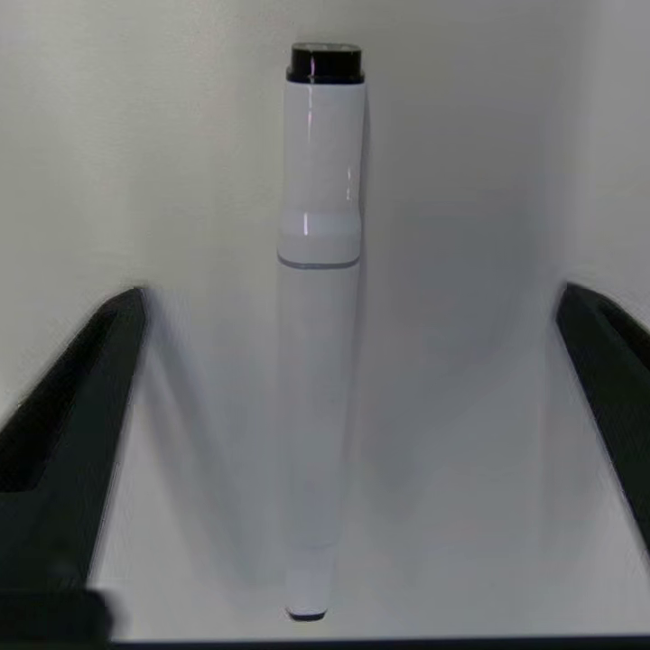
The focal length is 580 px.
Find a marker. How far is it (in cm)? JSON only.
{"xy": [317, 360], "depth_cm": 13.2}
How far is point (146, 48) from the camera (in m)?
0.104
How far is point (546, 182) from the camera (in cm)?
11.7
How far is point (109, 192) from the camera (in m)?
0.118
